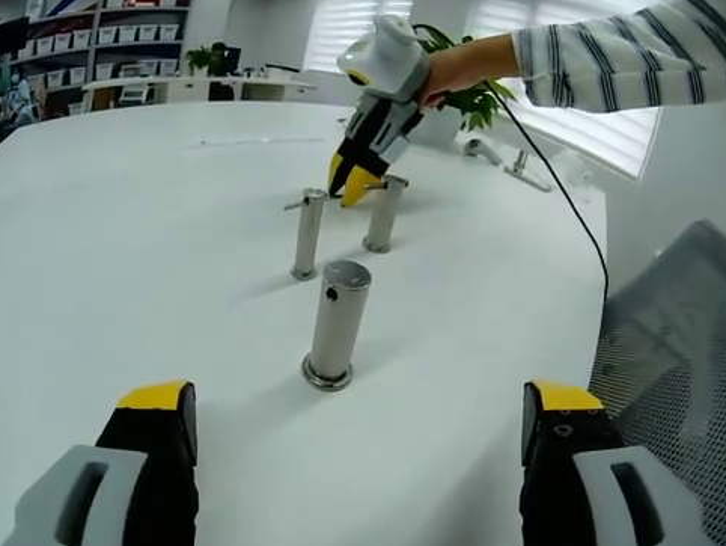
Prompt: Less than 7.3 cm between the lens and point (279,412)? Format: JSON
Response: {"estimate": false}

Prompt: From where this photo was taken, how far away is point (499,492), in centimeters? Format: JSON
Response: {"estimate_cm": 11.7}

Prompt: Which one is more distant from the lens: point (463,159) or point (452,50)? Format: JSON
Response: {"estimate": "point (463,159)"}

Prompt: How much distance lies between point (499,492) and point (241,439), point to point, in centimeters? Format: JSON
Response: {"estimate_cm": 12.2}

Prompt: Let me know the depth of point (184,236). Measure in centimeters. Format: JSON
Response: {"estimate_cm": 23.2}

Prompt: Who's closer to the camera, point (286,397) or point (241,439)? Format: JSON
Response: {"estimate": "point (241,439)"}

